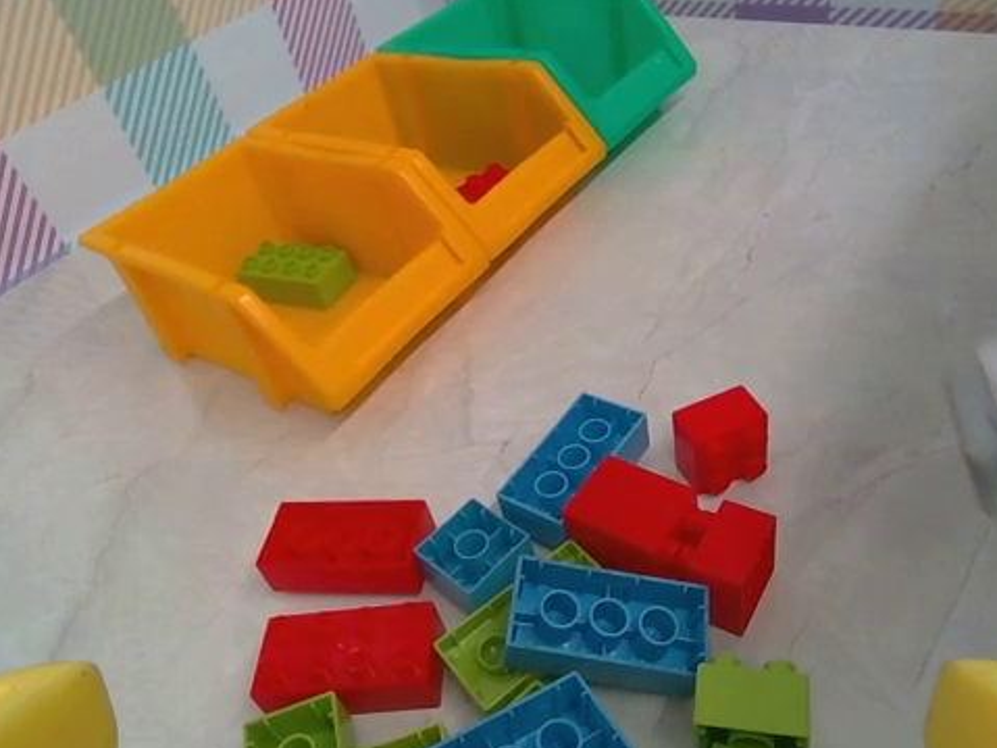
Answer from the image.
Would the red lego located at (373, 653) go between two walls 5 cm apart? Return a boolean.
True
Distance of the small lime green brick located at (300, 742) from the lens in centimeters?
Around 26.1 cm
What is the longest dimension of the red lego located at (373, 653) in centimeters?
Around 6.3 cm
i need the depth for the red lego located at (373, 653)
(Unit: centimeters)
Around 28.2 cm
Between the red lego located at (373, 653) and the small lime green brick located at (300, 742), how far is it in centimeters?
Around 3.7 cm
